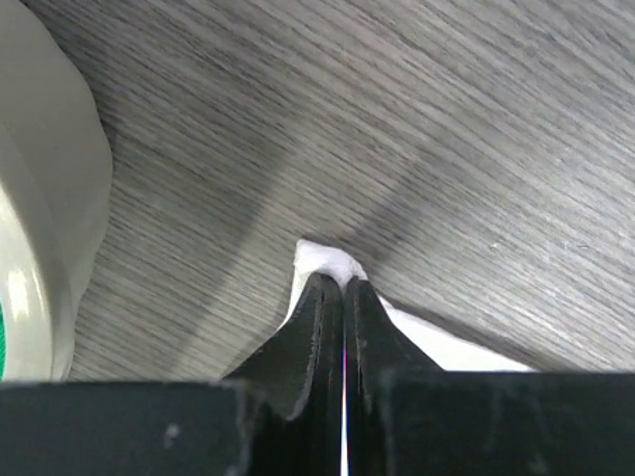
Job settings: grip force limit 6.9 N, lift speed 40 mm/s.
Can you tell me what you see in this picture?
A dark two-fingered gripper holds a piece of white cloth over a grey wood-grain surface, with part of a rounded pale object with some green inside at the left edge.

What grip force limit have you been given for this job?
6.9 N

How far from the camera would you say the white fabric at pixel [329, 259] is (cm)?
The camera is 14.9 centimetres from the white fabric at pixel [329, 259].

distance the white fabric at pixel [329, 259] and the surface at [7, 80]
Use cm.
Somewhere around 8.4 centimetres.

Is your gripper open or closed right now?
My gripper is closed, with its fingertips pinching the white material.

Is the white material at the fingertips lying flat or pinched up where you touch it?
It is pinched up into a small peak at the fingertips.

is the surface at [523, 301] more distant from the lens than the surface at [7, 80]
yes

